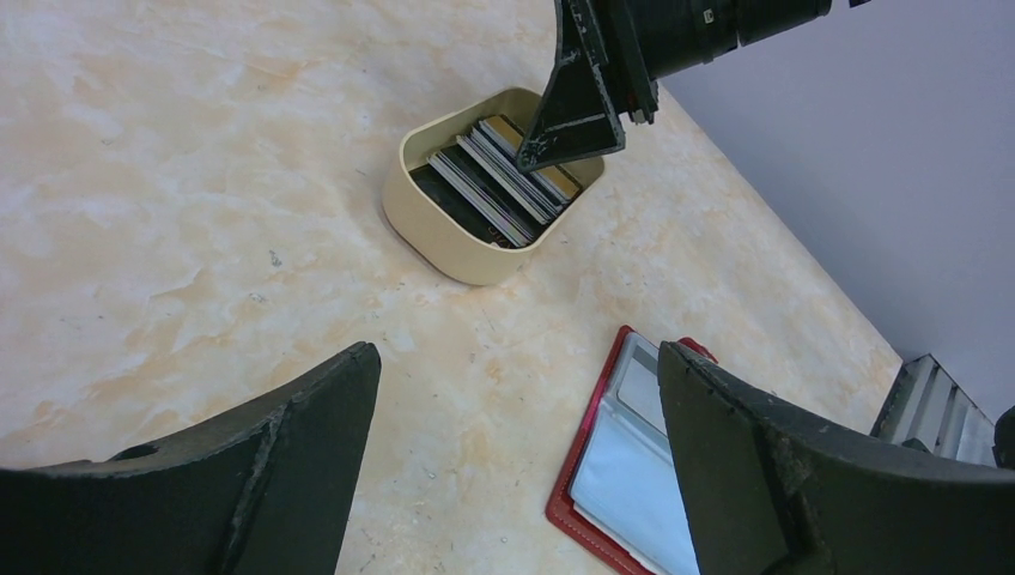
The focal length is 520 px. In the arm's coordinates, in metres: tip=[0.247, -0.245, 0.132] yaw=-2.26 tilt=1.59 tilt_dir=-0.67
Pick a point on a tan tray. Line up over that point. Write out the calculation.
Tan tray: at (476, 262)
Going straight down, the gripper lands at: (389, 491)
Offset right in the picture ≈ 0.021 m
Offset up in the picture ≈ 0.125 m
Picture right, in the arm's axes = (cos(yaw), sin(yaw)) = (cos(-2.26), sin(-2.26)) = (-0.636, -0.772)
Picture up, in the arm's axes = (-sin(yaw), cos(yaw)) = (0.772, -0.636)
Move = offset right × picture right + offset up × picture up = 0.021 × (-0.636, -0.772) + 0.125 × (0.772, -0.636) = (0.083, -0.096) m
Target = tip + move = (0.247, -0.245) + (0.083, -0.096) = (0.330, -0.341) m
Length of the move = √(0.083² + (-0.096)²) = 0.127 m
Lined up before moving (within 0.02 m)? 0.127 ≥ 0.02, so no
